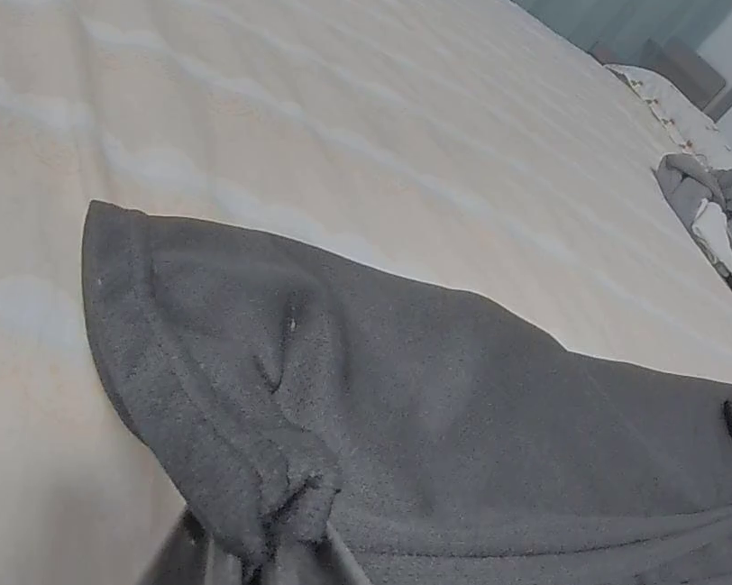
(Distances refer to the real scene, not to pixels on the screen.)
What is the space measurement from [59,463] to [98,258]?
55 millimetres

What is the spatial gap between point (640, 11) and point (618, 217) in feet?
5.34

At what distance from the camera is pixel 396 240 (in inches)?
8.12

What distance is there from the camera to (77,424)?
3.71 inches

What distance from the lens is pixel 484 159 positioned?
0.31m

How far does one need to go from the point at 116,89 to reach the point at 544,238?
0.841 ft

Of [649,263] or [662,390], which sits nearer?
[662,390]

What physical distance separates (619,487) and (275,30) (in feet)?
1.01

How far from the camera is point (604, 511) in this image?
18.5 cm

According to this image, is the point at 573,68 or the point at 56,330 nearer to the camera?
the point at 56,330

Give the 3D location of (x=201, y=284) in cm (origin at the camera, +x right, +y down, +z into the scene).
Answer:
(-4.4, -0.2, 12.2)

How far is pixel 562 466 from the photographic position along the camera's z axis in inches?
7.22

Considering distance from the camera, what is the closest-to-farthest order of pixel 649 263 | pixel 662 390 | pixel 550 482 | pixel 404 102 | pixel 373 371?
pixel 373 371 < pixel 550 482 < pixel 662 390 < pixel 404 102 < pixel 649 263

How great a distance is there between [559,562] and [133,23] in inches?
11.73

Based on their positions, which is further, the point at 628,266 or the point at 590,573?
the point at 628,266

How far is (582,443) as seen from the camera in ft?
0.64

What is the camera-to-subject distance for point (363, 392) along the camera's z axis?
14.3 cm

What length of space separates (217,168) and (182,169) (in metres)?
0.01

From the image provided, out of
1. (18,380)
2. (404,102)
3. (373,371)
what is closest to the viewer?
(18,380)

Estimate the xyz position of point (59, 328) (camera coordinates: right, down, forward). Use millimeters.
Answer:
(-77, 11, 103)

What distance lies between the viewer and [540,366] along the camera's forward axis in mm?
200

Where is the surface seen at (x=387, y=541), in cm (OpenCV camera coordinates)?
(0.8, 6.9, 12.5)

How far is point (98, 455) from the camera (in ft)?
0.31
